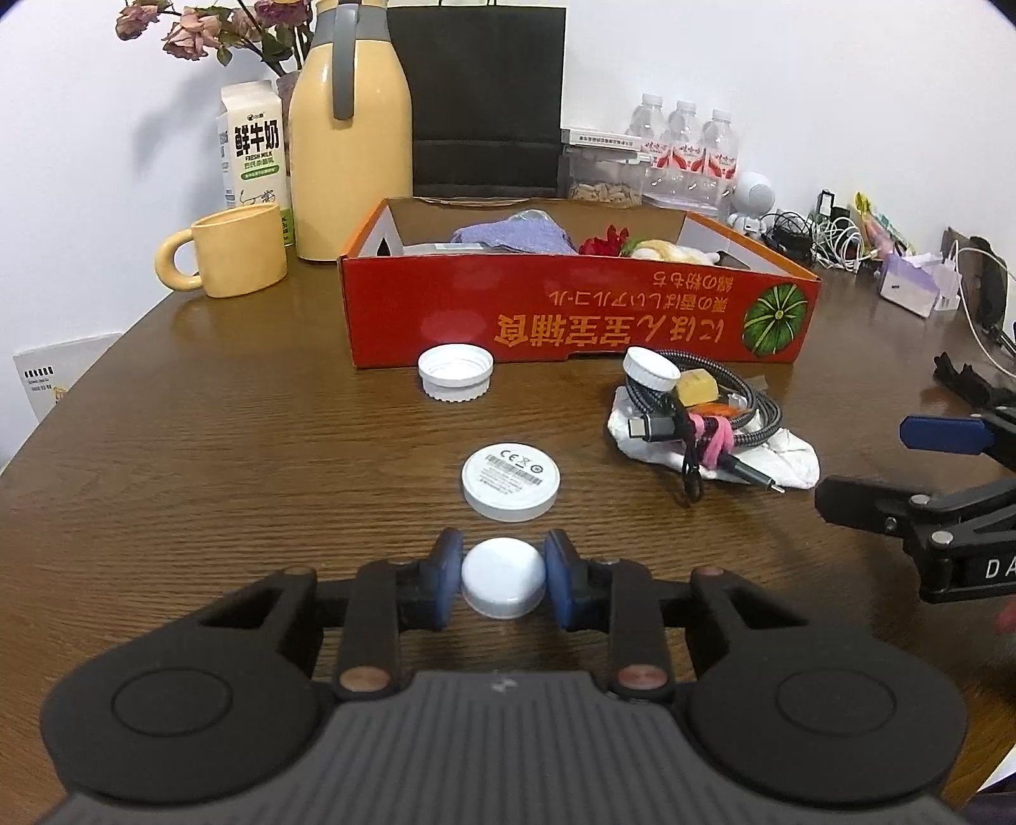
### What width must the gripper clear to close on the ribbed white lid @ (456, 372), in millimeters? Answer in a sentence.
The real-world width of the ribbed white lid @ (456, 372) is close to 39 millimeters.

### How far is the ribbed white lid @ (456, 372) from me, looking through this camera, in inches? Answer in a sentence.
Along the camera's viewing axis, the ribbed white lid @ (456, 372) is 9.8 inches out.

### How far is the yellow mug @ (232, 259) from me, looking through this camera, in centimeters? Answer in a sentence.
The yellow mug @ (232, 259) appears at a camera distance of 37.4 centimeters.

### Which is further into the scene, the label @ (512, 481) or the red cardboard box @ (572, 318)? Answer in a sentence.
Ranking the label @ (512, 481) and the red cardboard box @ (572, 318) by depth, the farther comes out as the red cardboard box.

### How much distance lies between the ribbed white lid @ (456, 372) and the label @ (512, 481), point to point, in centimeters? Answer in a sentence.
A string stretched from the ribbed white lid @ (456, 372) to the label @ (512, 481) would measure 8.1 centimeters.

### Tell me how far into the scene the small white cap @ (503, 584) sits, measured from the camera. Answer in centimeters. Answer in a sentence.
Measured from the camera, the small white cap @ (503, 584) is 14.0 centimeters away.

